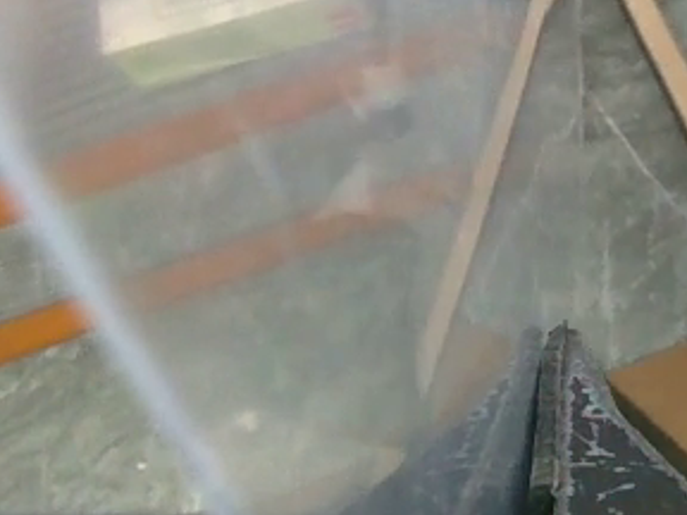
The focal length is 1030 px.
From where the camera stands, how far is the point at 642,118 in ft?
1.881

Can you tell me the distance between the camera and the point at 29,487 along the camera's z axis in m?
0.624

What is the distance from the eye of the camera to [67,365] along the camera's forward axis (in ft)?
2.101

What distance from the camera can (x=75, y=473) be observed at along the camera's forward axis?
618 mm

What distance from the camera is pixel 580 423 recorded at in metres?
0.099

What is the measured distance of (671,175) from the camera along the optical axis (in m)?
0.557

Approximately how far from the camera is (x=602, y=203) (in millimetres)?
565

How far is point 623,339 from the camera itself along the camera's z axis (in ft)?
1.767
